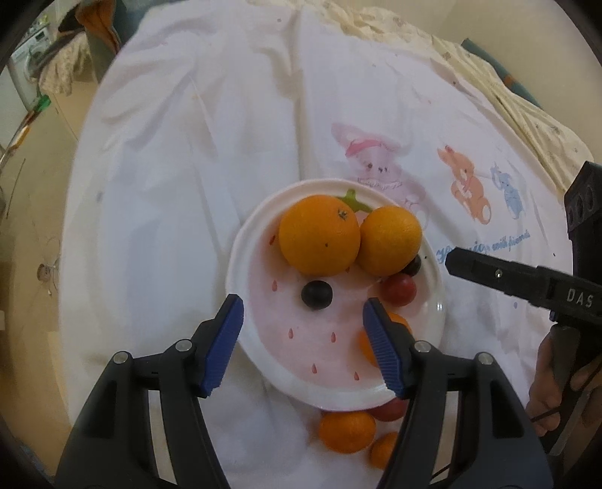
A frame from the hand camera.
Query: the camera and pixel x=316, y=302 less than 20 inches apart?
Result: Yes
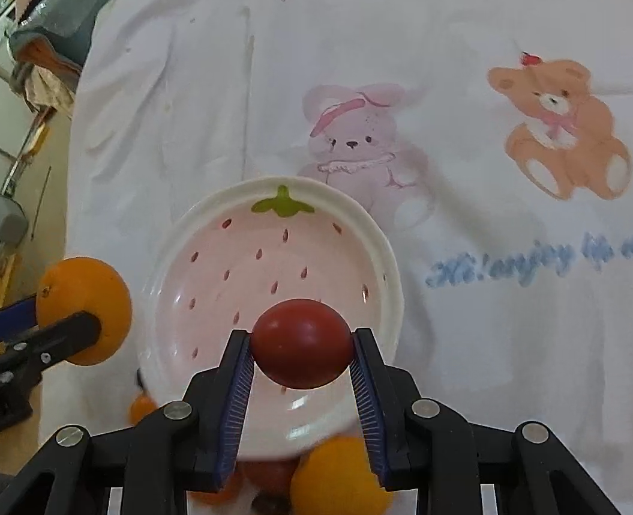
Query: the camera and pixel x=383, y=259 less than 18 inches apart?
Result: Yes
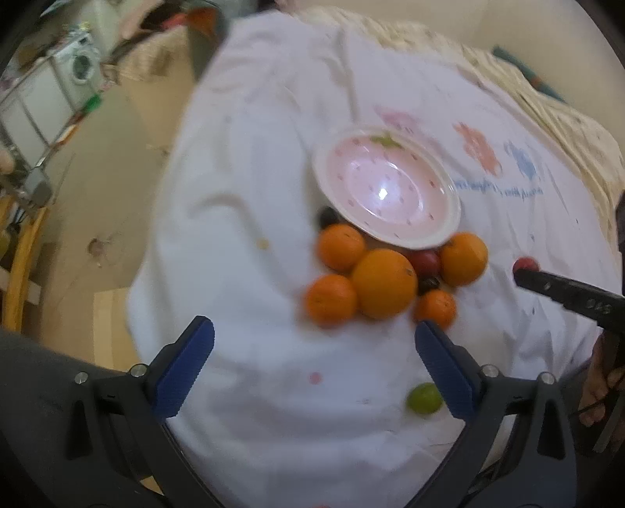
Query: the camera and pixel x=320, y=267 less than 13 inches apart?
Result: Yes
